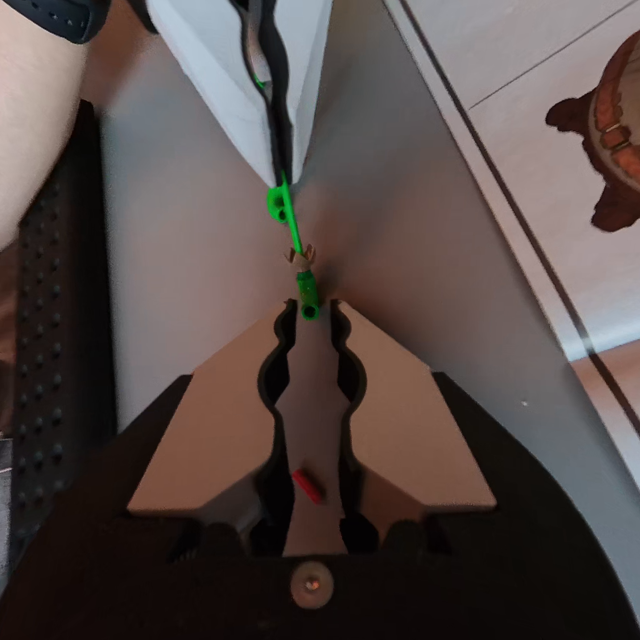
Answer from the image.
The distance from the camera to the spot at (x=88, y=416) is 21.2 cm.
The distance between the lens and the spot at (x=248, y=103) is 12.3 cm.
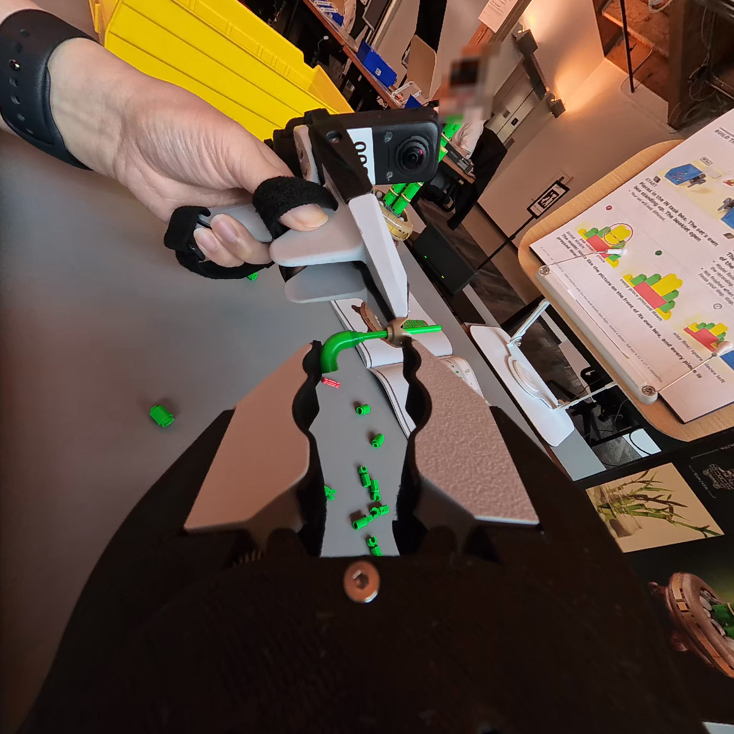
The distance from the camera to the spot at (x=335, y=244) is 15.3 cm.
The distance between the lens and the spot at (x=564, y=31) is 487.8 cm.
